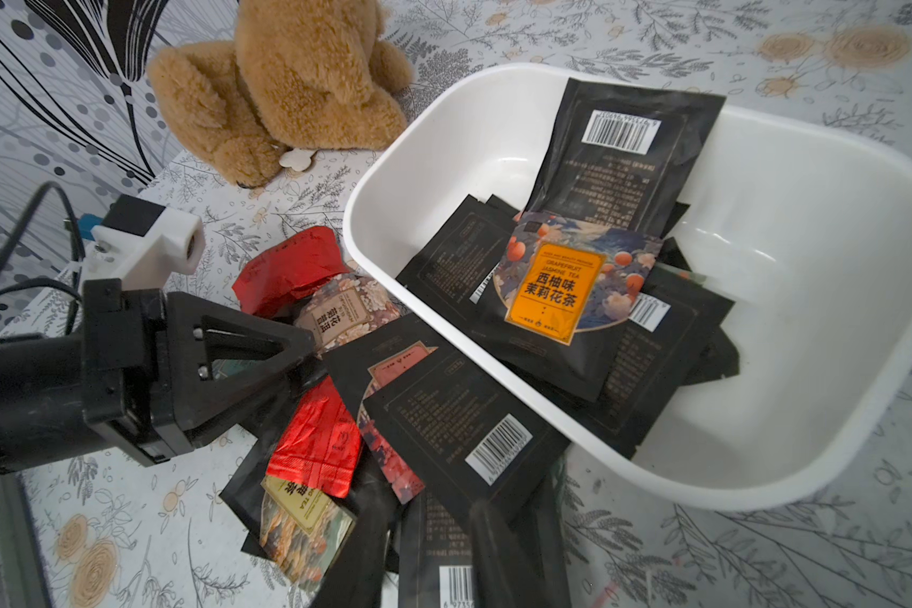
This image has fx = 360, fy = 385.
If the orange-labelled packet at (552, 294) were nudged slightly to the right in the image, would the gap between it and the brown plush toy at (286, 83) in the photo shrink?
No.
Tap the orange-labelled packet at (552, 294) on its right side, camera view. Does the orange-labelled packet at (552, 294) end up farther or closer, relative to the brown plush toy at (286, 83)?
Closer.
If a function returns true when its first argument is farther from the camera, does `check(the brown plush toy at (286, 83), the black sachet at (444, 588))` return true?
Yes.
